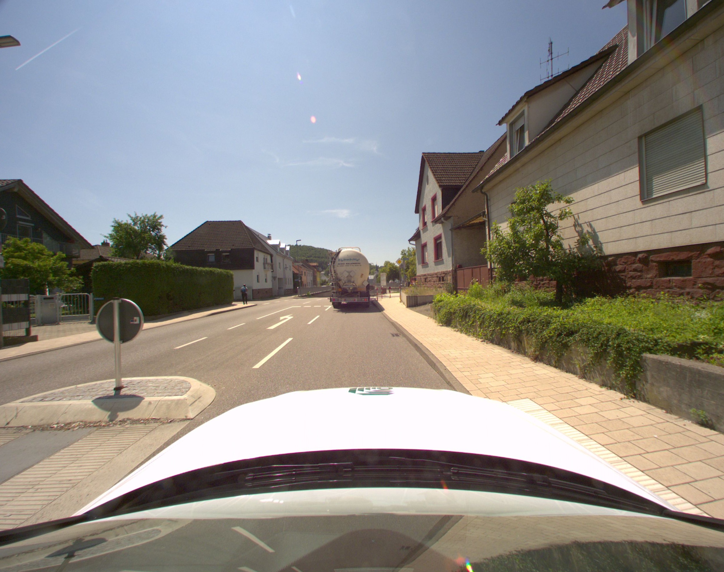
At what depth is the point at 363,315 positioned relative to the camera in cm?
1382

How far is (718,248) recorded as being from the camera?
4.41 m

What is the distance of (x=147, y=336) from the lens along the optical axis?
882 cm

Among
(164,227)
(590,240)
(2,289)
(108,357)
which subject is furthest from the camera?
(164,227)

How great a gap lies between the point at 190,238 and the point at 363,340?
38722 millimetres

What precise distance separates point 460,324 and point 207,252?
3654 centimetres

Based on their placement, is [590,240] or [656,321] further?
[590,240]

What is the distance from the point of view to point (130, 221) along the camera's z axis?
73.2 ft

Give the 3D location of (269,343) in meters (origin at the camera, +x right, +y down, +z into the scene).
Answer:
(-2.68, 1.59, 7.44)

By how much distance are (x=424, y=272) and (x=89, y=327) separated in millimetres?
19625

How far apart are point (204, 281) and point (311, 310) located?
7.13 m

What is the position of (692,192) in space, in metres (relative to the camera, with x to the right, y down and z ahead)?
(5.64, -1.57, 4.70)

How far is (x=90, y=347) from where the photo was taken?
7.31 metres

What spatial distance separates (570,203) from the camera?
7.18 metres

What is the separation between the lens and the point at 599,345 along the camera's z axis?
343 cm

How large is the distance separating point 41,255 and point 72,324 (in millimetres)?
5614

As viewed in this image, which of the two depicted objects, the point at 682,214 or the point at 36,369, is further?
the point at 36,369

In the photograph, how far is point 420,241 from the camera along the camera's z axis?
22.9 metres

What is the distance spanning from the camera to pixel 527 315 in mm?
4913

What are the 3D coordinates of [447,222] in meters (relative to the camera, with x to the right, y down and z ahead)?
(4.70, -3.57, 15.75)

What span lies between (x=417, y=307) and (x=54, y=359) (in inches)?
524

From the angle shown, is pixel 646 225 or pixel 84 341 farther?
pixel 84 341

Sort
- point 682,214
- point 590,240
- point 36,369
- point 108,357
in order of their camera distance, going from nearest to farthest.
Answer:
point 682,214 < point 36,369 < point 108,357 < point 590,240
